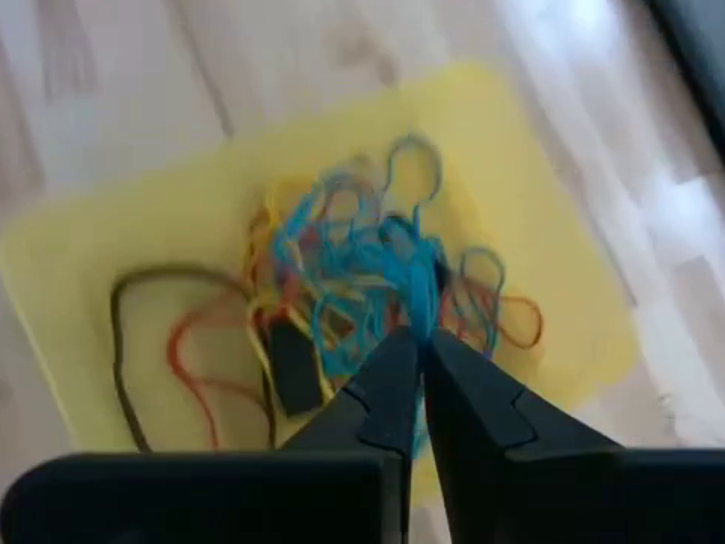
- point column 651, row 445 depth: 32.5 centimeters
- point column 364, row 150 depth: 31.5 centimeters
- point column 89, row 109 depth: 28.5 centimeters
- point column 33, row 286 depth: 25.9 centimeters
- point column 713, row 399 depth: 32.8 centimeters
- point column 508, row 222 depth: 32.4 centimeters
